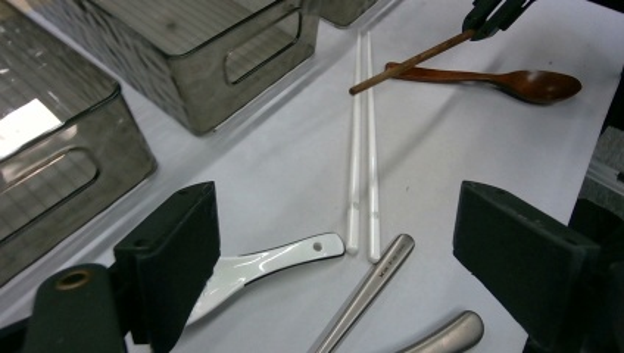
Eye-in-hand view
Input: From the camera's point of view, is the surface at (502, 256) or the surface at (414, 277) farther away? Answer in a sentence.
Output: The surface at (414, 277) is the more distant one.
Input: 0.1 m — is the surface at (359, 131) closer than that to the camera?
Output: No.
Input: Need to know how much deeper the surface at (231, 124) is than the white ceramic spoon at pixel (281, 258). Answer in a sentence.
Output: It's 0.065 m deeper.
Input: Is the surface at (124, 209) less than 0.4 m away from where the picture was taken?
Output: Yes.
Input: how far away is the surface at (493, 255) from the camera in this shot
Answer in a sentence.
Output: It's about 0.083 m away.
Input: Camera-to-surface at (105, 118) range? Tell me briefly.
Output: Estimated at 0.172 m.
